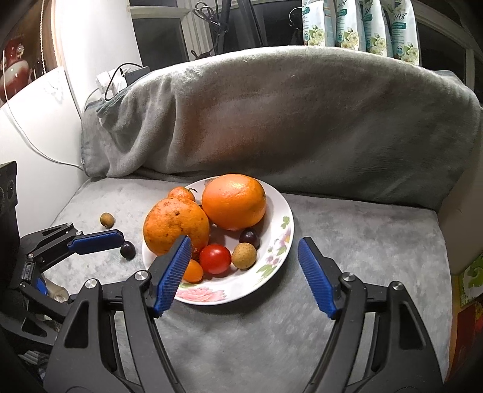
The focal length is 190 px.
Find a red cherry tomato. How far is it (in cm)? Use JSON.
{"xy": [215, 257], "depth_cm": 17.3}
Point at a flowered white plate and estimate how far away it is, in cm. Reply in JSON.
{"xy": [275, 227], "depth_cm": 20.0}
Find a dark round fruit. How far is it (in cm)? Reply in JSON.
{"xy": [249, 235], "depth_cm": 19.8}
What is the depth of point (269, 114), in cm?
19.9
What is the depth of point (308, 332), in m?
0.123
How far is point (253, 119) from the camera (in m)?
0.210
